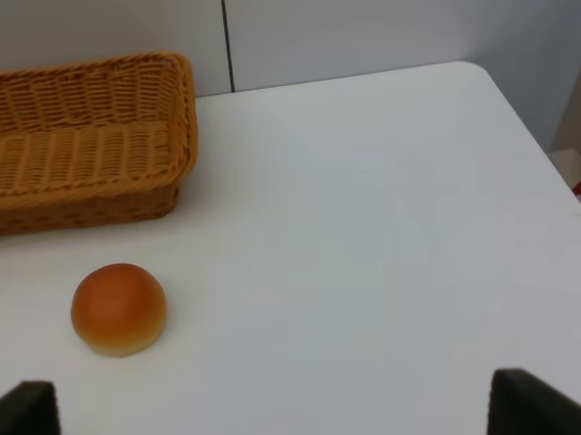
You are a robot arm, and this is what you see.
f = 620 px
is the peach-like fruit thinner than 3 cm across -> No.
Figure out whether the peach-like fruit or the tan basket is nearer the camera. -> The peach-like fruit.
